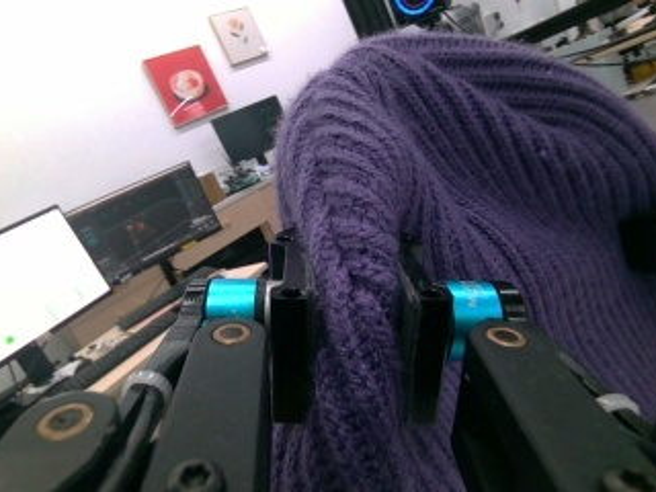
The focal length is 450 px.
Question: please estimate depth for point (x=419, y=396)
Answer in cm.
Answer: 8.4

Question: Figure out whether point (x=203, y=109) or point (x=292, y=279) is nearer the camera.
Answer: point (x=292, y=279)

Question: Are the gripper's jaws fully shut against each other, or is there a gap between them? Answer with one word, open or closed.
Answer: Open

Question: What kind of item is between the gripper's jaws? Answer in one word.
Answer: Knitwear

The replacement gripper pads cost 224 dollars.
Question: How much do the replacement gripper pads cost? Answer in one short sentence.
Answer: The replacement gripper pads cost 224 dollars.

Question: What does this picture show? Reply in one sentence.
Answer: A black robotic gripper with bright blue parts has a purple ribbed knit garment between its jaws, with monitors, desks and two pictures on a white wall in the background.

